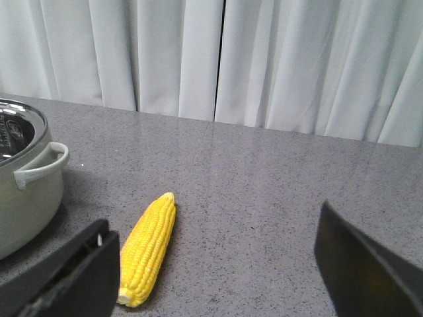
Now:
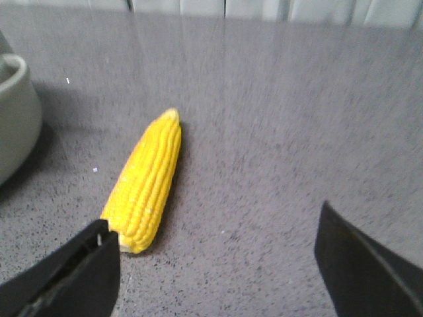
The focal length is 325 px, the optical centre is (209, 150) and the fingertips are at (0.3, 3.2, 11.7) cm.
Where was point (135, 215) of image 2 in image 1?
[138, 271]
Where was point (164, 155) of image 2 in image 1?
[162, 227]
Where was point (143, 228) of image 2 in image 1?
[143, 283]
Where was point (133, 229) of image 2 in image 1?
[135, 283]
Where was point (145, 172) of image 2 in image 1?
[147, 238]
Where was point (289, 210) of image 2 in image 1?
[259, 280]
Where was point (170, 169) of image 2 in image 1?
[166, 239]
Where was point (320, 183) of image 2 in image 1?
[285, 260]
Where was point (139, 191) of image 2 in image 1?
[142, 253]
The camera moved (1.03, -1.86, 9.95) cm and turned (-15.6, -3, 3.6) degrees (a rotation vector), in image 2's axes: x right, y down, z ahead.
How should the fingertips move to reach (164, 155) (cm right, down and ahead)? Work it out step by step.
In image 1: (162, 227)
Lens distortion: small
Without the rotation = (162, 227) rotated by (15.6, 3, -3.6) degrees = (182, 139)
Parallax in x = 182 - 164 = 18 px
Pixels from centre = 182 - 209 = -27 px
Depth = (focal length * move right - pixels from centre * move ahead) / parallax = (325 * 1.03 - (-27) * 9.95) / 18 = (334.75 - (-268.65)) / 18 = 603.4 / 18 = 33.5 cm
Right of the camera = (x - centre x) * depth / focal length = (164 - 209) * 33.5 / 325 = -4.6 cm
Down from the camera = (y - centre y) * depth / focal length = (155 - 150) * 33.5 / 325 = 0.5 cm
Offset = (right, down, depth) - fingertips = (-4.6, 0.5, 33.5) - (0.3, 3.2, 11.7) = (-4.9, -2.7, 21.8) cm
Would closing now pinch that exact spot? no
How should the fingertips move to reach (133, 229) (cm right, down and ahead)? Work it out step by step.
In image 1: (135, 283)
Lens distortion: small
Without the rotation = (135, 283) rotated by (15.6, 3, -3.6) degrees = (162, 191)
Parallax in y = 191 - 229 = -38 px
Pixels from centre = 191 - 150 = 41 px
Depth = (focal length * move down - pixels from centre * move ahead) / parallax = (325 * (-1.86) - 41 * 9.95) / (-38) = (-604.5 - 407.95) / (-38) = -1012.45 / (-38) = 26.6 cm
Right of the camera = (x - centre x) * depth / focal length = (133 - 209) * 26.6 / 325 = -6.2 cm
Down from the camera = (y - centre y) * depth / focal length = (229 - 150) * 26.6 / 325 = 6.5 cm
Offset = (right, down, depth) - fingertips = (-6.2, 6.5, 26.6) - (0.3, 3.2, 11.7) = (-6.5, 3.3, 14.9) cm
Would closing now pinch that exact spot? no
